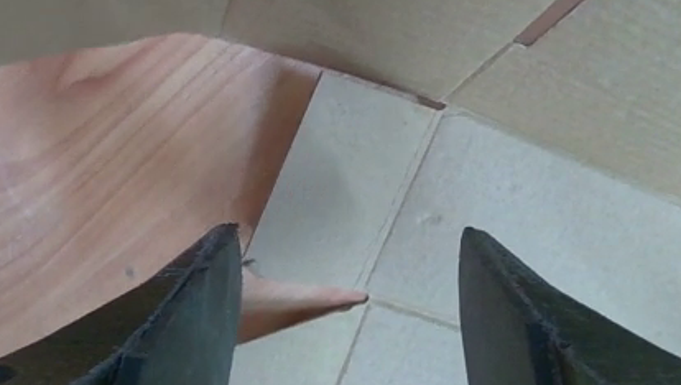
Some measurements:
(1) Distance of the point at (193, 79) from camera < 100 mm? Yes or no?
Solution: no
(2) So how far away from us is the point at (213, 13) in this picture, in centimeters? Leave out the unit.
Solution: 16.3
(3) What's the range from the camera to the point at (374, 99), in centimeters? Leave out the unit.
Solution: 18.9
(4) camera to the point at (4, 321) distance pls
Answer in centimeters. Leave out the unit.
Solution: 17.3
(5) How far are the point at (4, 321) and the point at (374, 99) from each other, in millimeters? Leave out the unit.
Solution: 107
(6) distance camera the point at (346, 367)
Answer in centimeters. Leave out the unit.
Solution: 20.6
